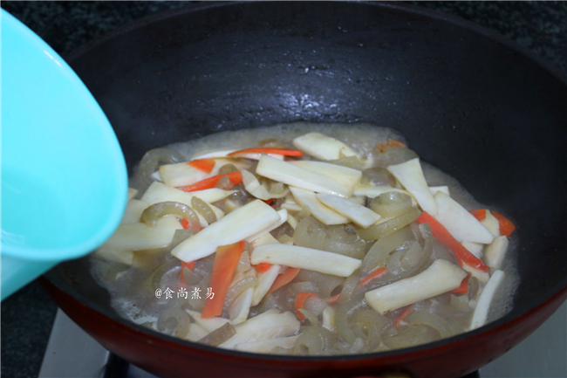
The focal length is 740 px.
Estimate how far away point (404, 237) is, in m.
0.402
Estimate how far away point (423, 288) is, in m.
0.373
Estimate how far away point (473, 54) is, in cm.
44.3
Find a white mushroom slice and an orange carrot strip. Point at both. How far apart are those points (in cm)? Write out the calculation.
White mushroom slice: pixel (305, 259), depth ≈ 38.7 cm
Orange carrot strip: pixel (222, 277), depth ≈ 38.0 cm
Offset across the image ≈ 4.4 cm
Depth offset = 38.7 - 38.0 = 0.7 cm
Straight-line distance = sqrt(offset across the image^2 + depth offset^2) = sqrt(4.4^2 + 0.7^2) = 4.5 cm
